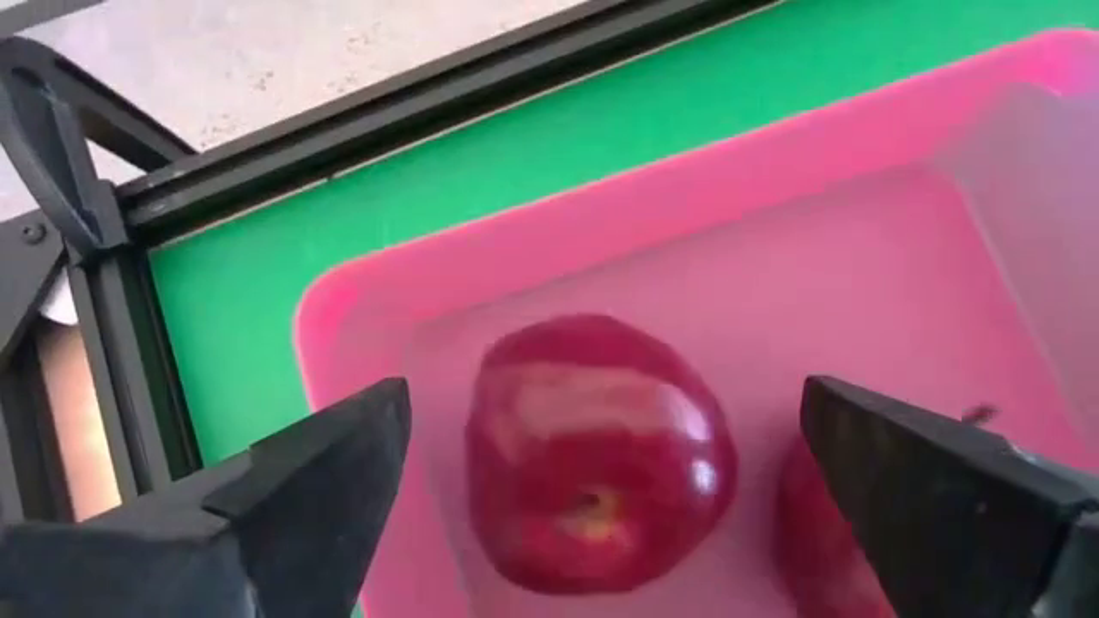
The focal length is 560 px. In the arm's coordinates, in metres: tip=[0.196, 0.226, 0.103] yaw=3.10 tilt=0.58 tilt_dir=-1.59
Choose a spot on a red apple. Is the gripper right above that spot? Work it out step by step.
Red apple: pixel (601, 454)
Where the gripper would land: (585, 428)
Offset right in the picture ≈ 0.001 m
Offset up in the picture ≈ -0.009 m
Picture right, in the arm's axes = (cos(yaw), sin(yaw)) = (cos(3.10), sin(3.10)) = (-0.999, 0.042)
Picture up, in the arm's axes = (-sin(yaw), cos(yaw)) = (-0.042, -0.999)
Move = offset right · picture right + offset up · picture up = 0.001 · (-0.999, 0.042) + (-0.009) · (-0.042, -0.999) = (-0.001, 0.009) m
Goal = tip + move = (0.196, 0.226) + (-0.001, 0.009) = (0.195, 0.235) m
Length of the move = √((-0.001)² + 0.009²) = 0.009 m
Lined up (within 0.02 m)? 0.009 < 0.02, so yes
